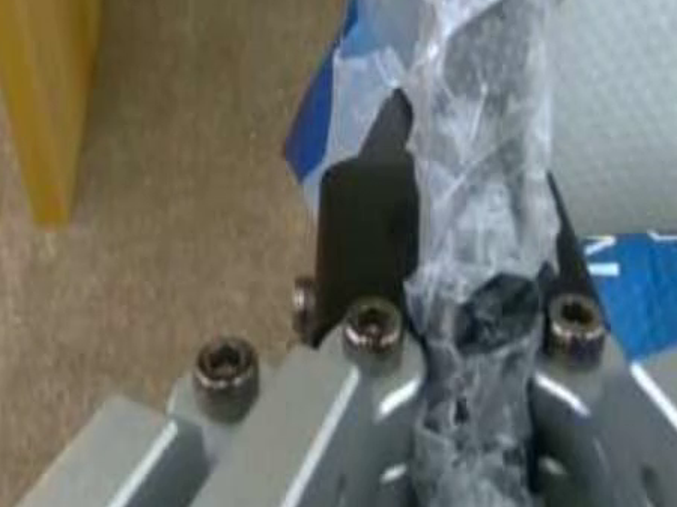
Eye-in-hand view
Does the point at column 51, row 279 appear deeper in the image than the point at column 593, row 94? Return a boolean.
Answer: True
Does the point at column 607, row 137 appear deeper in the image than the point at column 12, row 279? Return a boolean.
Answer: False
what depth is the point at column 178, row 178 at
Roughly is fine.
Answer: About 600 mm.
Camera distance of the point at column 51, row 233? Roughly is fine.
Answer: About 568 mm.
